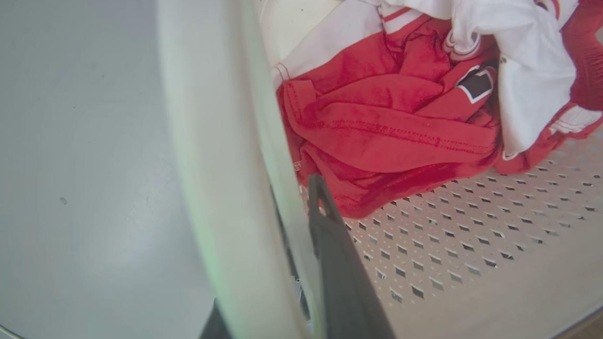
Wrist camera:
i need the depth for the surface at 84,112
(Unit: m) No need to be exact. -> 0.40m
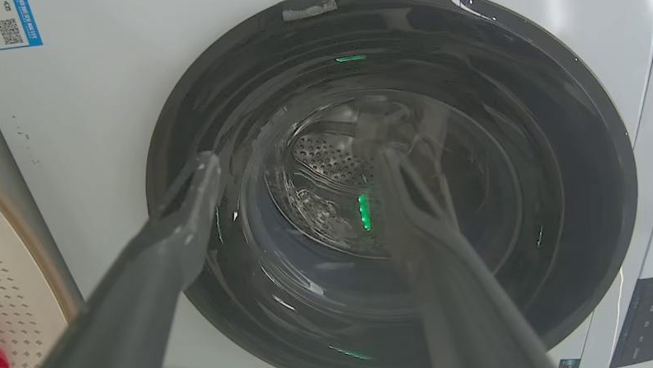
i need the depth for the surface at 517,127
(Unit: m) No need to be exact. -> 0.37m
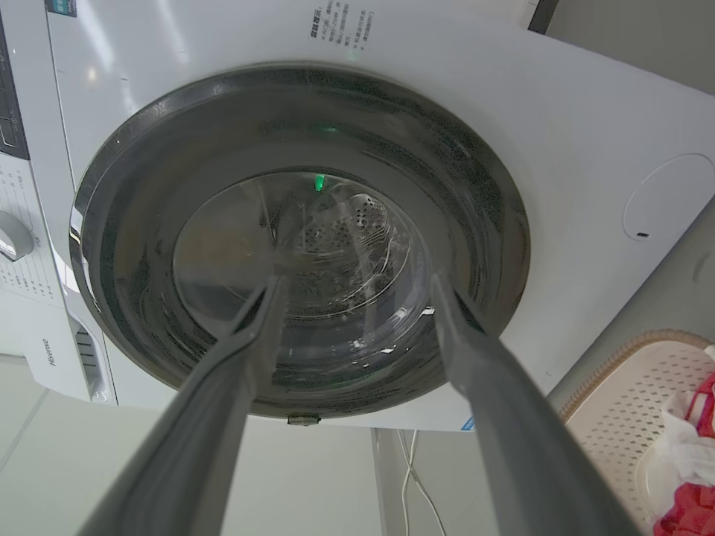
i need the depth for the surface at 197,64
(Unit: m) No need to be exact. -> 0.30m
